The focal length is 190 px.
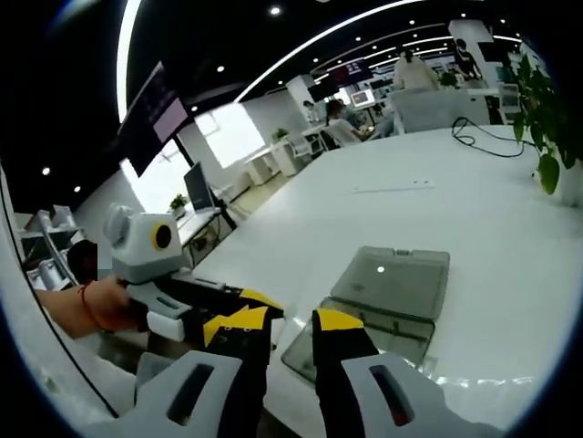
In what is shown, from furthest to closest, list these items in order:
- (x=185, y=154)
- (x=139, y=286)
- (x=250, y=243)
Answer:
(x=185, y=154), (x=250, y=243), (x=139, y=286)

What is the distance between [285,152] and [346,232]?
3.677 metres

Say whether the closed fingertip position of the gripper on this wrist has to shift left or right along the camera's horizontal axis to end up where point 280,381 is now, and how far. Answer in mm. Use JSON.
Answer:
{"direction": "left", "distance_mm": 22}

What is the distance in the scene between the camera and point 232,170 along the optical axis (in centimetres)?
505.1

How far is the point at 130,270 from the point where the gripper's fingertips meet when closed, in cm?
14.5

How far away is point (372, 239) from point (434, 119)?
118.1 centimetres

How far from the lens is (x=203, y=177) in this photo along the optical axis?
79.1cm

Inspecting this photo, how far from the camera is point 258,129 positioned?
5.391 metres

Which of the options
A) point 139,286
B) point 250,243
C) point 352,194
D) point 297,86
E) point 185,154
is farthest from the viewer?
point 297,86

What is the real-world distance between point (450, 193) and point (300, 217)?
0.448m

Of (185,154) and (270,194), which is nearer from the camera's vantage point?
(185,154)

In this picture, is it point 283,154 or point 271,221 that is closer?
point 271,221

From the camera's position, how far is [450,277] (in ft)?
0.681

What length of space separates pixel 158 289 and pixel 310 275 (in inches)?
11.68

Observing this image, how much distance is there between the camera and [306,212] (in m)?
0.628

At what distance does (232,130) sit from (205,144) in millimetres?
946

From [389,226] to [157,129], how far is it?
0.988m

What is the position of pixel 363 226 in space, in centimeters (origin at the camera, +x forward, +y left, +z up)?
(42.1, -16.4, -0.8)

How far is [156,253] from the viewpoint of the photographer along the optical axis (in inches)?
5.70

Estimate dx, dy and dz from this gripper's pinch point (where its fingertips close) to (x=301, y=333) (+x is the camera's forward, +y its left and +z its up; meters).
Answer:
(0.101, -0.008, -0.084)

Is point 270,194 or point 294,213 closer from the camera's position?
point 294,213

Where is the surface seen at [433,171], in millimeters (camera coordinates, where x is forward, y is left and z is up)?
(445, -417, 155)

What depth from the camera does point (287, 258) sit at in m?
0.467

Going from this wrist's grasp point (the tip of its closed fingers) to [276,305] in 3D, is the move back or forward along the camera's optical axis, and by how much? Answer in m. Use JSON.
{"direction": "forward", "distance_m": 0.046}

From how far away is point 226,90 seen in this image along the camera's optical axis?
4126 millimetres

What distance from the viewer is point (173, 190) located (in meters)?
4.020

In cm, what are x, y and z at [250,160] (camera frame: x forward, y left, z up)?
(485.7, 112.1, 167.7)
